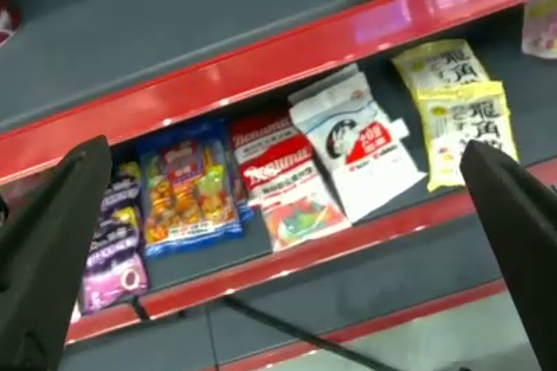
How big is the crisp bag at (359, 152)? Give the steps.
Real size ≈ 20.7 cm
Edges: (322, 92), (389, 200)
Size in the image = sqrt((389 - 322)^2 + (200 - 92)^2) = 127 px
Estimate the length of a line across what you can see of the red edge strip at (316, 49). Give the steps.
Real size ≈ 3.9 cm
Edges: (307, 23), (323, 69)
Size in the image = sqrt((323 - 307)^2 + (69 - 23)^2) = 49 px
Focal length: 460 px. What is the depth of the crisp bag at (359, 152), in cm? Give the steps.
Depth = focal length * real size / size in the image = 460 * 20.7 / 127 = 75.0 cm
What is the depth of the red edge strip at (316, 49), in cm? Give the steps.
Depth = focal length * real size / size in the image = 460 * 3.9 / 49 = 36.6 cm
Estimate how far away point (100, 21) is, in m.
0.431
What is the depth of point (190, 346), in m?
1.056
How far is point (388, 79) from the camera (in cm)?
82.5
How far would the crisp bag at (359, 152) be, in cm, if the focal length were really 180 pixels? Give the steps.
Depth = focal length * real size / size in the image = 180 * 20.7 / 127 = 29.3 cm
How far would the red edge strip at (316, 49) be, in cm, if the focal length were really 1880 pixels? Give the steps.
Depth = focal length * real size / size in the image = 1880 * 3.9 / 49 = 149.6 cm
